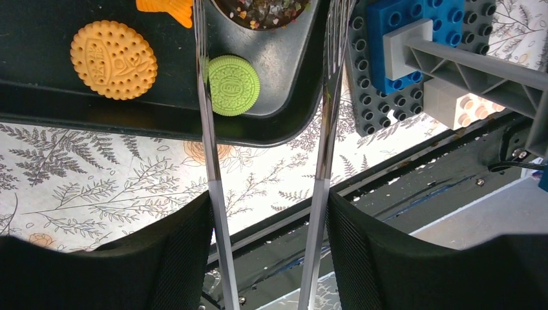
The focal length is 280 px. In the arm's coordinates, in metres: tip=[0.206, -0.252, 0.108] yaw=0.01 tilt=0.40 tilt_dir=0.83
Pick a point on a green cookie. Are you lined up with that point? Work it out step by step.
Green cookie: at (234, 85)
Where the gripper would land: (242, 125)
Error right in the image ≈ -0.004 m
Error up in the image ≈ 0.031 m
Image right, in the arm's axes = (cos(yaw), sin(yaw)) = (cos(0.01), sin(0.01)) = (1.000, 0.010)
Image up, in the arm's axes = (-sin(yaw), cos(yaw)) = (-0.010, 1.000)
Move = error right · image right + error up · image up = -0.004 · (1.000, 0.010) + 0.031 · (-0.010, 1.000) = (-0.004, 0.031) m
Target = tip + move = (0.206, -0.252) + (-0.004, 0.031) = (0.202, -0.221) m
Distance to move = √((-0.004)² + 0.031²) = 0.031 m
Lined up (within 0.02 m)? 0.031 ≥ 0.02, so no
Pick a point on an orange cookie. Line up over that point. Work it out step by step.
Orange cookie: at (114, 60)
Where the gripper would land: (242, 125)
Error right in the image ≈ -0.076 m
Error up in the image ≈ 0.055 m
Image right, in the arm's axes = (cos(yaw), sin(yaw)) = (cos(0.01), sin(0.01)) = (1.000, 0.010)
Image up, in the arm's axes = (-sin(yaw), cos(yaw)) = (-0.010, 1.000)
Move = error right · image right + error up · image up = -0.076 · (1.000, 0.010) + 0.055 · (-0.010, 1.000) = (-0.077, 0.054) m
Target = tip + move = (0.206, -0.252) + (-0.077, 0.054) = (0.129, -0.198) m
Distance to move = √((-0.077)² + 0.054²) = 0.094 m
Lined up before moving (within 0.02 m)? 0.094 ≥ 0.02, so no
